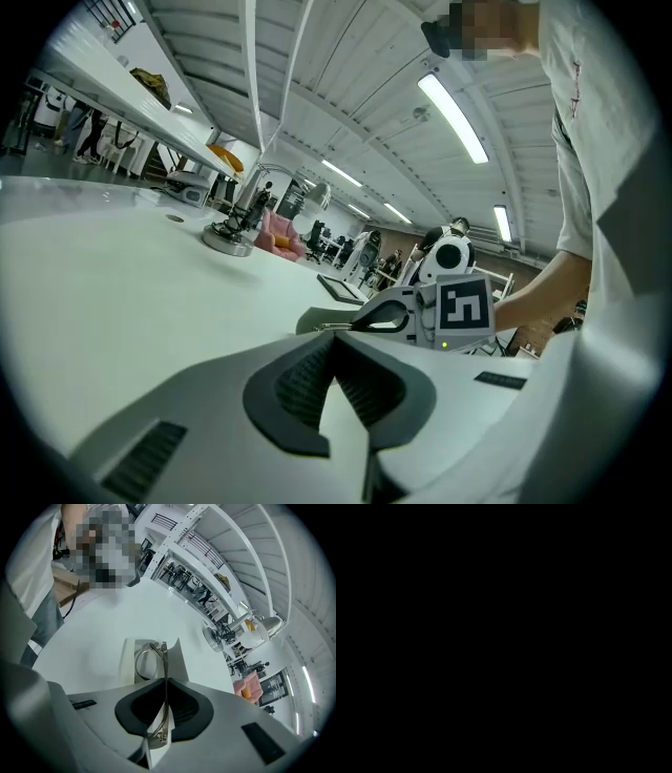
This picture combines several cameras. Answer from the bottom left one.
[request] How far away from the viewer does point <172, 627> sit? Report lengths in metres. Round it.
[reply] 0.26
[request] Please tell me the depth of the case near <128, 656> as seen from the camera. Report lengths in metres. Round it.
[reply] 0.12
[request] Roughly how much farther back than point <192, 648> is point <234, 676>? Report lengths in metres. Round it.
[reply] 2.02
